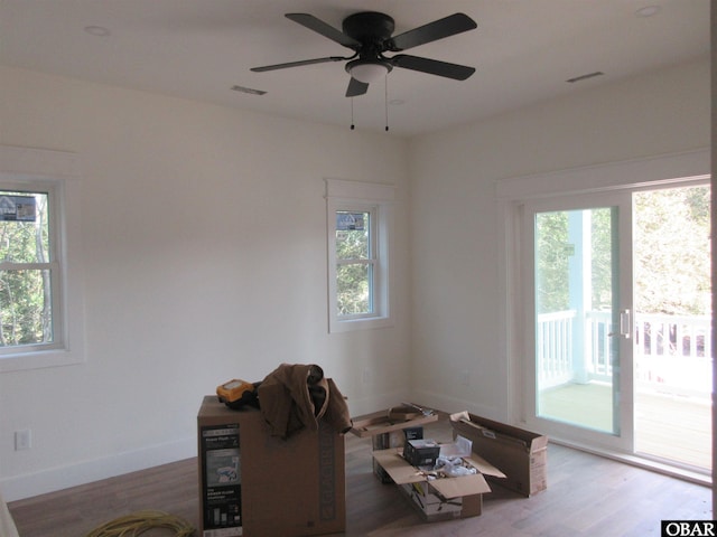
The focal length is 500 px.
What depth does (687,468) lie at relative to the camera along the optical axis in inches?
136

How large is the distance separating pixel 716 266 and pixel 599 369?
3.11m

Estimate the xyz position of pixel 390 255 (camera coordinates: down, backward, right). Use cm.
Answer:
(-13, -516, 33)

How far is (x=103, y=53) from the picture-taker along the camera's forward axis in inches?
118

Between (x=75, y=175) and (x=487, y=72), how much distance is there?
2898mm

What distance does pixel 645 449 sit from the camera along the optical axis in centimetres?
385

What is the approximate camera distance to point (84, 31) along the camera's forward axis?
8.88 ft

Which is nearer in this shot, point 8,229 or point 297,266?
point 8,229

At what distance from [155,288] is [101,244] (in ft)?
1.59

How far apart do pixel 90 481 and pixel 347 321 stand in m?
2.43

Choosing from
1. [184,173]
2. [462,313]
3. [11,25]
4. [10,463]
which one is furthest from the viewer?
[462,313]

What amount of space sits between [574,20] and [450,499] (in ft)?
8.98

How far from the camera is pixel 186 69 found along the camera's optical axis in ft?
10.7

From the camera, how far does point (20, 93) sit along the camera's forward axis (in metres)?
3.23

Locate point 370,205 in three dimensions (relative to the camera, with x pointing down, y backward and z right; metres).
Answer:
(-0.65, -5.12, 0.12)

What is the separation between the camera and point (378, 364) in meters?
5.08

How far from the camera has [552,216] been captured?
419 centimetres

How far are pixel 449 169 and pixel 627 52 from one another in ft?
6.51

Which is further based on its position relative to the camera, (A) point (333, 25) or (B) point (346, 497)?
(B) point (346, 497)

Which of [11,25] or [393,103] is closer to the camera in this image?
[11,25]

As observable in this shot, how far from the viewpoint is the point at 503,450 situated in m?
3.33

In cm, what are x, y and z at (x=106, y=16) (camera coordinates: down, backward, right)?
(-128, -254, -128)

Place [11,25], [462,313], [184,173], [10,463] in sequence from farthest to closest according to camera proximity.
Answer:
[462,313] > [184,173] > [10,463] > [11,25]
